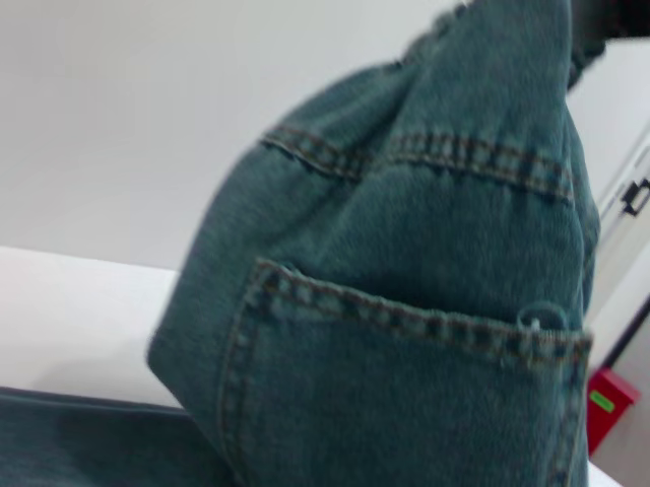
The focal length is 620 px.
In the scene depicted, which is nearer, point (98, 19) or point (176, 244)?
point (98, 19)

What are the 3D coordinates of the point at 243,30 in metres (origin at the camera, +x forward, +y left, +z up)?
(0.400, 0.048, 0.139)

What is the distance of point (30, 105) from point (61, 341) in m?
0.131

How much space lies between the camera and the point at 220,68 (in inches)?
15.94

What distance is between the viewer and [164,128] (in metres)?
0.402

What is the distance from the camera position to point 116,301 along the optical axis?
0.385 meters

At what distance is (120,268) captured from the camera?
0.433m

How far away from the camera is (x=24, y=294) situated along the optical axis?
0.337 m

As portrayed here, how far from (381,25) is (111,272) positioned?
0.272 metres

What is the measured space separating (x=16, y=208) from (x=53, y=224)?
26 mm

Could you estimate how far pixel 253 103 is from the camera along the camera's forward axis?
43.9cm

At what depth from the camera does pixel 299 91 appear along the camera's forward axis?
1.513 feet

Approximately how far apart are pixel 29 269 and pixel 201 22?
179mm

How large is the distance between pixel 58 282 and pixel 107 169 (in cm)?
7.6

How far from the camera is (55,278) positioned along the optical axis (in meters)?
0.373

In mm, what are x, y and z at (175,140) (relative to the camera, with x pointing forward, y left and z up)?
(414, 95, 70)

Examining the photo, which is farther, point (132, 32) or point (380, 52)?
point (380, 52)

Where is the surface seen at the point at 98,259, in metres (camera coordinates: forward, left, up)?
(0.425, 0.150, -0.009)

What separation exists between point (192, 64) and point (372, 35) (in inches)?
6.13

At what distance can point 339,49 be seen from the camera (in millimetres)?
464

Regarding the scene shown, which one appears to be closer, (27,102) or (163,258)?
(27,102)
